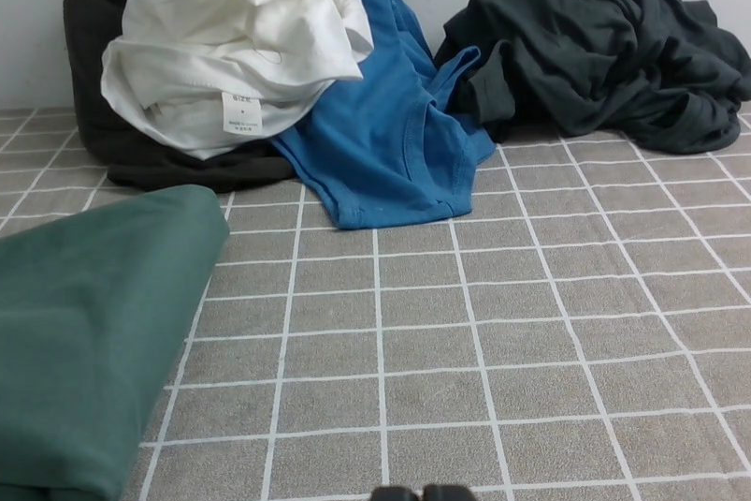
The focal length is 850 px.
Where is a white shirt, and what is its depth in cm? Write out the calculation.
Pixel: (258, 36)
Edges: (104, 66), (358, 66)
Span in the image = 358 − 104 = 254 px
Real span ≈ 17.6 cm
Depth = focal length × real span ÷ span in the image = 850 × 17.6 ÷ 254 = 58.9 cm
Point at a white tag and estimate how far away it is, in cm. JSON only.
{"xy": [241, 107], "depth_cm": 56.6}
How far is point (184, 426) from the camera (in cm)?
37.1
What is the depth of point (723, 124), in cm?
61.5
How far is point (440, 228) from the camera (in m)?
0.53
